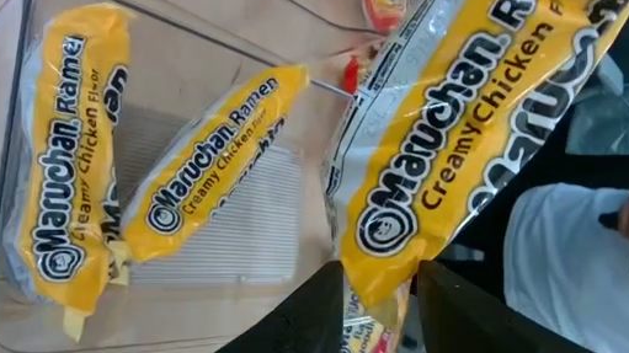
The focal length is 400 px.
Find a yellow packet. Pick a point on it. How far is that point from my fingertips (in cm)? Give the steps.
Where the fingertips would meet: pixel (379, 275), depth ~ 11.0 cm
Yellow packet: pixel (219, 146), depth ~ 20.2 cm
Ahead = object depth - fingertip depth = 20.2 - 11.0 = 9.2 cm
Right of the fingertips ~ -7.2 cm
Down from the fingertips ~ -4.9 cm
Distance = sqrt(ahead**2 + right**2 + down**2) = sqrt(9.2**2 + (-7.2)**2 + (-4.9)**2) = 12.7 cm
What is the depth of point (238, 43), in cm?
33.2
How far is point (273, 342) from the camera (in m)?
0.062
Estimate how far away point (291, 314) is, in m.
0.073
